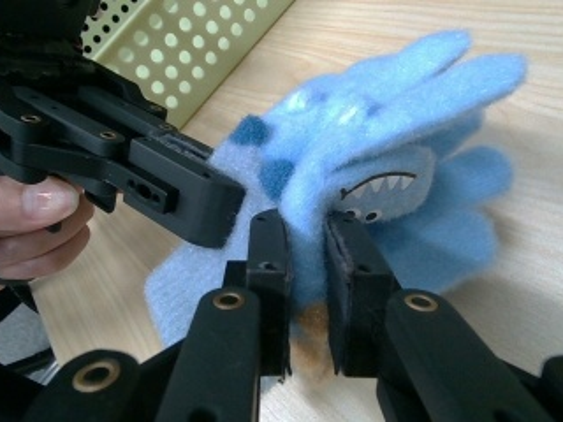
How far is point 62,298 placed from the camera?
0.27 m

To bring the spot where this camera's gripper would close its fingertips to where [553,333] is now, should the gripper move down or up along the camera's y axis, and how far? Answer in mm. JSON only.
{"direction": "down", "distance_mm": 32}

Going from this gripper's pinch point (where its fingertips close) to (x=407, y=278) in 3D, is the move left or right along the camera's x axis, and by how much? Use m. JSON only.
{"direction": "right", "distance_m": 0.040}

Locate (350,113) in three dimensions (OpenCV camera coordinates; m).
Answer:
(0.018, -0.025, 0.100)

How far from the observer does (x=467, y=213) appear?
0.14 metres

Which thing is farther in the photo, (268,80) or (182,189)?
(268,80)

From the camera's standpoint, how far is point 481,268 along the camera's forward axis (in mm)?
136

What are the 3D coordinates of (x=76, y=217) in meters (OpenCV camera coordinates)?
(-0.095, 0.003, 0.172)

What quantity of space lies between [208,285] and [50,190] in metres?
0.07

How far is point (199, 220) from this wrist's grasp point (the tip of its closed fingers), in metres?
0.03

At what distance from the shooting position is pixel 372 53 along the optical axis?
23.7cm

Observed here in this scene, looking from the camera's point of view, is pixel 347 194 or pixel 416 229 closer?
pixel 347 194

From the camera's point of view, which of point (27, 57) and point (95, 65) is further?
point (95, 65)

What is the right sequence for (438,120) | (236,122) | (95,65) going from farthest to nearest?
(236,122), (95,65), (438,120)

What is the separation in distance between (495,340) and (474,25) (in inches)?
6.47

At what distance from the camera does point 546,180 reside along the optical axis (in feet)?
0.50

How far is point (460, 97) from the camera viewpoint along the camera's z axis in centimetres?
9.0

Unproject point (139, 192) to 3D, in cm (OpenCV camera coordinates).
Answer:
(-4.5, -0.6, 11.8)

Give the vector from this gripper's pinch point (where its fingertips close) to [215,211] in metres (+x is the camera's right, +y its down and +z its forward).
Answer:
(-0.023, -0.008, 0.003)

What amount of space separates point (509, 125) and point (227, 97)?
19.1 cm

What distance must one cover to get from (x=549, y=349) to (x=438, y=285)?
40 millimetres

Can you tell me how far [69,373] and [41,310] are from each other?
0.27 meters

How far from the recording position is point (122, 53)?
24.4cm

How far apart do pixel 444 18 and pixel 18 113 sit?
220 millimetres

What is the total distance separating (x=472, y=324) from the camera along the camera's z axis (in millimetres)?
141

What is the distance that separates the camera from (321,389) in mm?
155

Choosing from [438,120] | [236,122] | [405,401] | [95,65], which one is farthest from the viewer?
[236,122]
